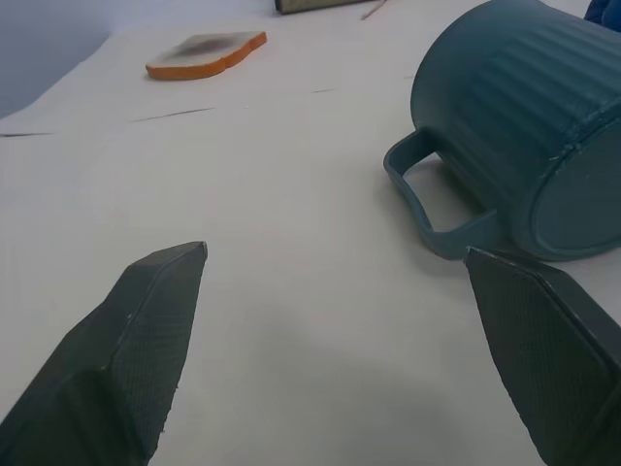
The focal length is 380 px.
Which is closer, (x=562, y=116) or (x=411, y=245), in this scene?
(x=562, y=116)

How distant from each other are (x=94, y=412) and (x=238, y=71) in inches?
16.49

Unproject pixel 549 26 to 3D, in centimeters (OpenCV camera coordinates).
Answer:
(9.6, -8.2, 15.1)

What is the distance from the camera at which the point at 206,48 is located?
0.452 meters

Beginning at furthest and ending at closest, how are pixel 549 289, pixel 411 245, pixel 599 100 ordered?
pixel 411 245 > pixel 599 100 > pixel 549 289

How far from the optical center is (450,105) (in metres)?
0.169

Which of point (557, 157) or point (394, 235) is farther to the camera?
point (394, 235)

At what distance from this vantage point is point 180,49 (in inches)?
18.27

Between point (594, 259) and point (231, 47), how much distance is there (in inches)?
16.44

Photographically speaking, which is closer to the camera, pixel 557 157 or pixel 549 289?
pixel 549 289

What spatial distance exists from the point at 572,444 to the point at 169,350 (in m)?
0.072

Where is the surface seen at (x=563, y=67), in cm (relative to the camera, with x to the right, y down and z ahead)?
(9.0, -5.9, 13.5)

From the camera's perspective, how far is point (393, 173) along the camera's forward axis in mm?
191

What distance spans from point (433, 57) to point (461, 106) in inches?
1.47

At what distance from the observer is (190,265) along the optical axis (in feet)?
0.289

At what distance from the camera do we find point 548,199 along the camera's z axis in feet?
0.446

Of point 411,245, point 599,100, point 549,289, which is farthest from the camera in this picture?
point 411,245

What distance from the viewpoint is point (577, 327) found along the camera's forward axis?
0.061 meters

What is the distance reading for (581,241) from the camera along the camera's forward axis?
0.150 meters

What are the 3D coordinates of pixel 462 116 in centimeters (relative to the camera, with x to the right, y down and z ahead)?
(6.5, -4.9, 16.3)

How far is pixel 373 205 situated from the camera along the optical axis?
0.205m
